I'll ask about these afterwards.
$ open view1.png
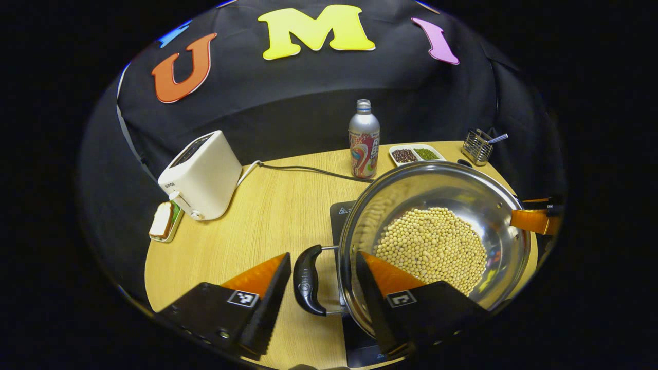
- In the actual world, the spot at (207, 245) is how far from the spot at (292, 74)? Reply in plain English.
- I get 21.1in.
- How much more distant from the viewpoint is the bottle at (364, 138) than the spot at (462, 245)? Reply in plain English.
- Roughly 4.6in.
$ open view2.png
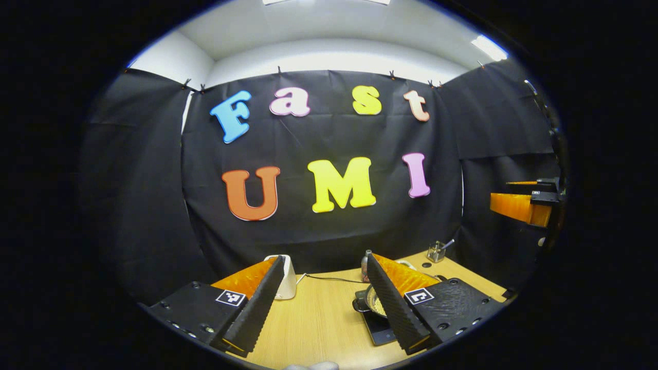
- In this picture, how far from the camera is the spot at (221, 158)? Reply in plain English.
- The depth is 28.8in.
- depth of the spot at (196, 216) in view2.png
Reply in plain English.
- About 26.6in.
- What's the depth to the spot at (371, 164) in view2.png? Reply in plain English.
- Approximately 33.0in.
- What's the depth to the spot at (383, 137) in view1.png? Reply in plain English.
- 21.0in.
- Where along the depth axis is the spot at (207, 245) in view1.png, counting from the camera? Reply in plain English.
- Roughly 10.4in.
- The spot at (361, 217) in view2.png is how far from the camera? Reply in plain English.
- Somewhere near 32.5in.
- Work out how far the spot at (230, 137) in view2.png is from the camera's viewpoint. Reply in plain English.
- I'd estimate 29.0in.
